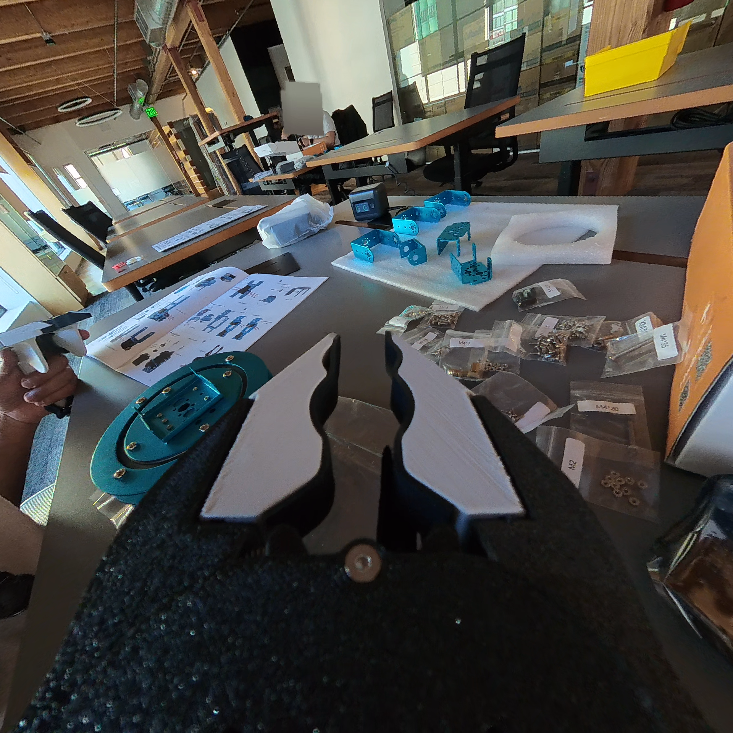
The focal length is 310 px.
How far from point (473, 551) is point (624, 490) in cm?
16.1

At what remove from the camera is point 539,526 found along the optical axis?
6.0 cm

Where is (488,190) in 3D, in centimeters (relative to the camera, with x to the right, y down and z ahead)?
(117.9, -169.4, 296.3)

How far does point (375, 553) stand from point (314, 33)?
7.280 metres

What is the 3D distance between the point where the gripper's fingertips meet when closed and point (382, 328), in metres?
0.200

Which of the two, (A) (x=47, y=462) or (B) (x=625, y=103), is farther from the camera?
(A) (x=47, y=462)

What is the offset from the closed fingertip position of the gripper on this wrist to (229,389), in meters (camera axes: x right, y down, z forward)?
(-0.094, 0.031, 0.061)

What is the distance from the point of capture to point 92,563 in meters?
0.226

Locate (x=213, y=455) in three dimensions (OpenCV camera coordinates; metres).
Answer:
(-0.037, 0.022, 0.075)

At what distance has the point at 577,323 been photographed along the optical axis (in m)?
0.269

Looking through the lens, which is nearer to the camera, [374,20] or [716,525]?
[716,525]

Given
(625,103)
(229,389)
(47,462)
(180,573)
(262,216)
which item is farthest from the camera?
(47,462)

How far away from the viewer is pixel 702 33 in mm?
2496

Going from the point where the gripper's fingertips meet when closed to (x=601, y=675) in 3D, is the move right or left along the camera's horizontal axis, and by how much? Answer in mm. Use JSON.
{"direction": "right", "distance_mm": 31}

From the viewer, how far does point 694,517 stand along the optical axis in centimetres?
13.5

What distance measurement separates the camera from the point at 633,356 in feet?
0.723

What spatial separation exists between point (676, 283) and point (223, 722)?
395 mm

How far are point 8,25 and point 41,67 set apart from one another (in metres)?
1.219

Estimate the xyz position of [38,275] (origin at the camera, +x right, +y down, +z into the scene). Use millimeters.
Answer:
(-3825, -1066, 3585)

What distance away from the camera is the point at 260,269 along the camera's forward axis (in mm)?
638

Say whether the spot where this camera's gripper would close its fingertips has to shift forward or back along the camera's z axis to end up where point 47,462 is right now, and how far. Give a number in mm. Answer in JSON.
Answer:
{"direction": "forward", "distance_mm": 1472}

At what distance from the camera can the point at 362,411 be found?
0.263m

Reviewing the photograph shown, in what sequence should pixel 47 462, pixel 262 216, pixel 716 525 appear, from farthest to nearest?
pixel 47 462 → pixel 262 216 → pixel 716 525

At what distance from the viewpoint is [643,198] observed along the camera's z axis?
1.346 ft

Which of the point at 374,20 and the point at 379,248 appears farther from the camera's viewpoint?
the point at 374,20

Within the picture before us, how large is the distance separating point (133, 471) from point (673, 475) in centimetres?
29.9

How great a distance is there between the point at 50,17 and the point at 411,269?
23.883 ft
